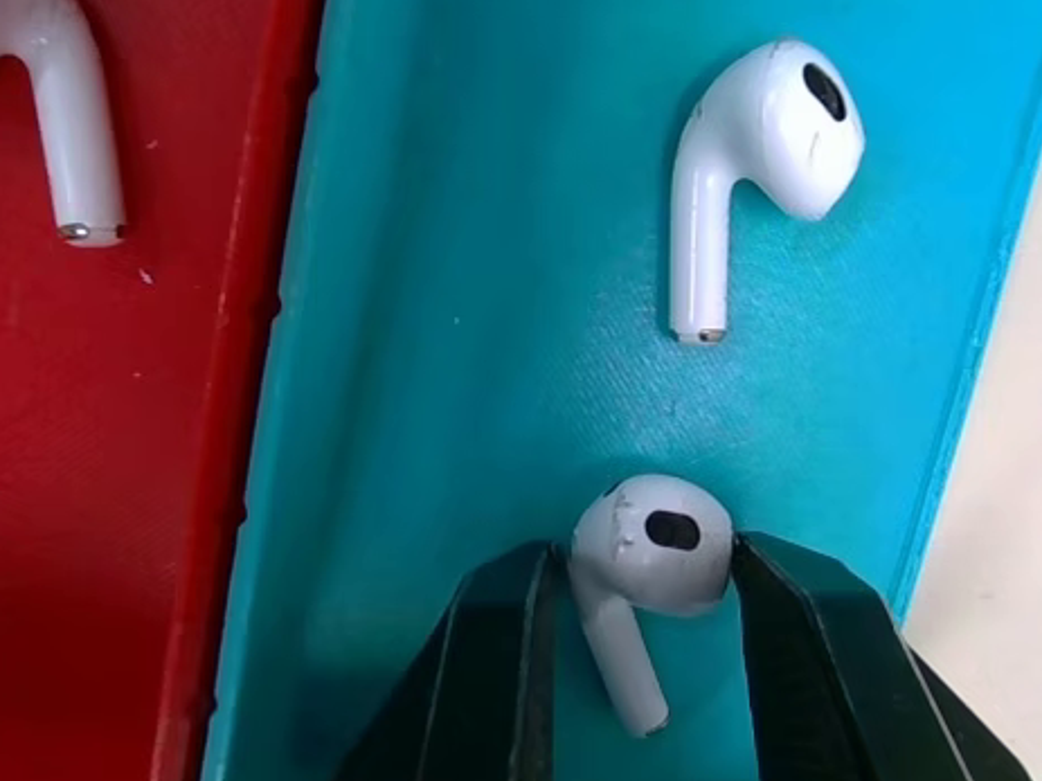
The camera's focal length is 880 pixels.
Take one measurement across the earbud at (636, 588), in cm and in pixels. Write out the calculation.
Real size ≈ 2.5 cm
Endpoints: (599, 673), (685, 480)
Apparent size = √((685 − 599)² + (673 − 480)²) = 211 px
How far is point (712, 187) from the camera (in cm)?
9.9
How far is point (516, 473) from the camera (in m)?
0.107
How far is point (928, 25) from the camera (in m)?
0.104
